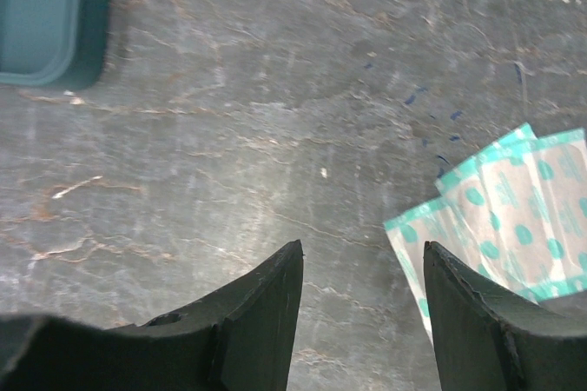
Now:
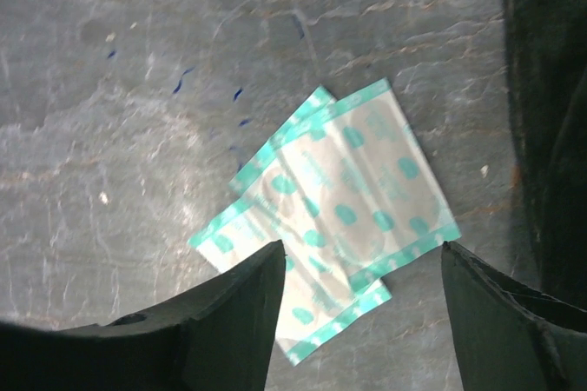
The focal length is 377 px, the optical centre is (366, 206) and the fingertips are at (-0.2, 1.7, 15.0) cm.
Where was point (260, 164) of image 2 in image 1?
[461, 175]
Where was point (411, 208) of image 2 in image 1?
[582, 243]
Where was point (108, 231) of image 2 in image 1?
[317, 200]
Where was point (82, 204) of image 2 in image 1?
[306, 173]
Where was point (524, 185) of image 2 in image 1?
out of view
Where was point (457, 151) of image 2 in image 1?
out of view
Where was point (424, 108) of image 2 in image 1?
out of view
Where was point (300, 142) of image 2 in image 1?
[499, 164]
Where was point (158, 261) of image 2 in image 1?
[349, 235]
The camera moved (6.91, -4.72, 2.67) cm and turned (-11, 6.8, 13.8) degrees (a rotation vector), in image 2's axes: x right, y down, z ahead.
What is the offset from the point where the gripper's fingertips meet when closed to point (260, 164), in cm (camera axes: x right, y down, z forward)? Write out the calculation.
Same point in image 1: (461, 175)
Lens distortion: small
Corrected for the turn = (461, 175) rotated by (11, -6.8, -13.8) degrees = (399, 85)
Disparity in x = 399 − 260 = 139 px
Pixels from centre = 399 − 366 = 33 px
Depth = (focal length × move right − pixels from centre × move ahead) / disparity = (377 × 6.91 − 33 × 2.67) / 139 = (2605.07 − 88.11) / 139 = 2516.96 / 139 = 18.1 cm
Right of the camera = (x − centre x) × depth / focal length = (260 − 366) × 18.1 / 377 = -5.1 cm
Down from the camera = (y − centre y) × depth / focal length = (164 − 206) × 18.1 / 377 = -2.0 cm
Offset = (right, down, depth) − fingertips = (-5.1, -2.0, 18.1) − (-0.2, 1.7, 15.0) = (-4.9, -3.7, 3.1) cm
Between the fingers? no
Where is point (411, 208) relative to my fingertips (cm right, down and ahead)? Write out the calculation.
Same point in image 1: (582, 243)
Lens distortion: small
Corrected for the turn = (582, 243) rotated by (11, -6.8, -13.8) degrees = (522, 126)
Disparity in x = 522 − 411 = 111 px
Pixels from centre = 522 − 366 = 156 px
Depth = (focal length × move right − pixels from centre × move ahead) / disparity = (377 × 6.91 − 156 × 2.67) / 111 = (2605.07 − 416.52) / 111 = 2188.55 / 111 = 19.7 cm
Right of the camera = (x − centre x) × depth / focal length = (411 − 366) × 19.7 / 377 = 2.4 cm
Down from the camera = (y − centre y) × depth / focal length = (208 − 206) × 19.7 / 377 = 0.1 cm
Offset = (right, down, depth) − fingertips = (2.4, 0.1, 19.7) − (-0.2, 1.7, 15.0) = (2.6, -1.6, 4.7) cm
Between the fingers? no
